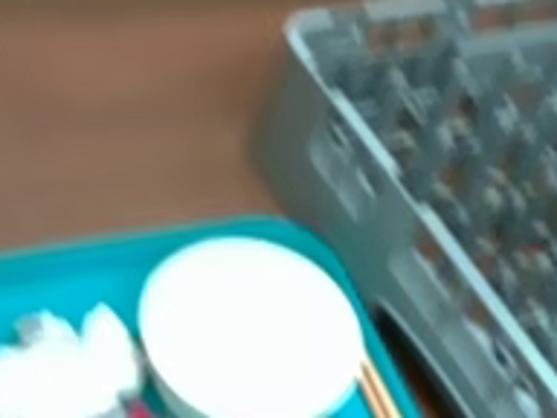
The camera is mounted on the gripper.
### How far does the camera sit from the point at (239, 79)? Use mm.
713 millimeters

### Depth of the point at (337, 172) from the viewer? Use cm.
58 centimeters

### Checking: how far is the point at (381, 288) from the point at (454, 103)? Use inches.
8 inches

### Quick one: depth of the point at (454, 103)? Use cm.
72 centimeters

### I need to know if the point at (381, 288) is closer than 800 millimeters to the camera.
yep

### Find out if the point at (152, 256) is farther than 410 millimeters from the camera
yep

